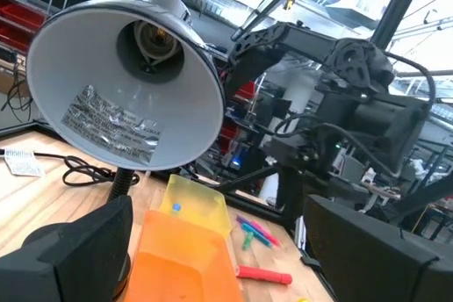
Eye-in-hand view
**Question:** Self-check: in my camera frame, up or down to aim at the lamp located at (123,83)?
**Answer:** Up.

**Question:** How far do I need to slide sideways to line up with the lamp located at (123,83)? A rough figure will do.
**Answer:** 8 centimeters to the left.

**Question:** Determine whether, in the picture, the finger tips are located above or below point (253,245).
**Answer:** Above.

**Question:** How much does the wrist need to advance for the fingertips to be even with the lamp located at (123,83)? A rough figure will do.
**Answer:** 17 centimeters.

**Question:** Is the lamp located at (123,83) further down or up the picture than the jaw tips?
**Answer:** Up.

